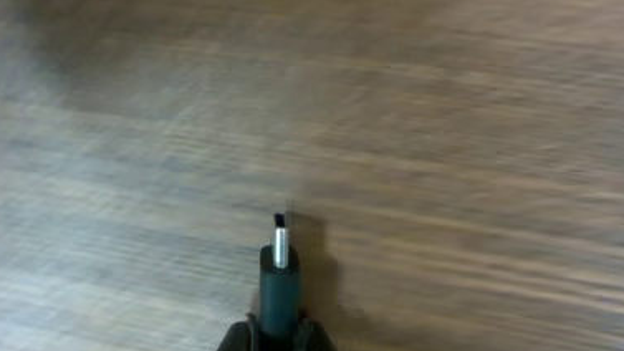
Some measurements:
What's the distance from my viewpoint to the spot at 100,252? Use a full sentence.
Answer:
The spot at 100,252 lies at roughly 100 mm from the camera.
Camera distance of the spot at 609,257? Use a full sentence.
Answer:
The distance from the camera to the spot at 609,257 is 86 mm.
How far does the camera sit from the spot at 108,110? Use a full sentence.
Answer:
The spot at 108,110 appears at a camera distance of 94 mm.
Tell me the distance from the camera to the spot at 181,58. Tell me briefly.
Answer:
The scene depth at the spot at 181,58 is 90 mm.
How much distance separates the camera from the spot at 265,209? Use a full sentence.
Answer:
Along the camera's viewing axis, the spot at 265,209 is 93 mm out.
